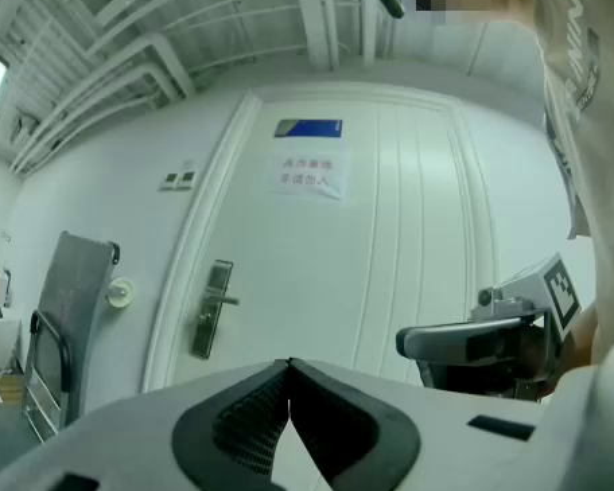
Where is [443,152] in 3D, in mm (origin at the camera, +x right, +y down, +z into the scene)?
(549, -372, 717)

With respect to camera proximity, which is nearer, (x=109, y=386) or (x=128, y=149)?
(x=109, y=386)

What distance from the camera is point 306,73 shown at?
100.6cm

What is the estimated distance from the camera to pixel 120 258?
2.390 feet

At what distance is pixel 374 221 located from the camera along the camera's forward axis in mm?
654

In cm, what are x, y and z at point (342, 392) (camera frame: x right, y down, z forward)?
(1.5, 5.7, 6.9)

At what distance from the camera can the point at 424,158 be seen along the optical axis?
2.352 ft

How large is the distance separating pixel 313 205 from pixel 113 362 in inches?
42.06

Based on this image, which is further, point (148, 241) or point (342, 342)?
point (148, 241)

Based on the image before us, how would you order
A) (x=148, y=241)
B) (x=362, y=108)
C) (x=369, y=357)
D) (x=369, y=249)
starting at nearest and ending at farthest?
(x=369, y=357)
(x=369, y=249)
(x=148, y=241)
(x=362, y=108)

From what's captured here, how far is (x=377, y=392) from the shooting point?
0.068m

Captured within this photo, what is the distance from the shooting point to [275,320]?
0.583 metres

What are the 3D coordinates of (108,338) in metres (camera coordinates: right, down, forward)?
(-0.877, 0.409, 0.602)

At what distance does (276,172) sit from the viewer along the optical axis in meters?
0.768

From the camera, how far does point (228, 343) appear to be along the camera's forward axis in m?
0.571

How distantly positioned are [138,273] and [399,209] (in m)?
1.052

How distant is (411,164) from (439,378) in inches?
29.80

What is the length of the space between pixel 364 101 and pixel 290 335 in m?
1.046

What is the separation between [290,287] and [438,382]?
1.644ft

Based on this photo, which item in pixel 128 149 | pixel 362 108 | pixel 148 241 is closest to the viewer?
pixel 148 241

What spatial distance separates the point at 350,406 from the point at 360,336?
539mm

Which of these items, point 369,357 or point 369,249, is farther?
point 369,249

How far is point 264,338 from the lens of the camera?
22.36 inches
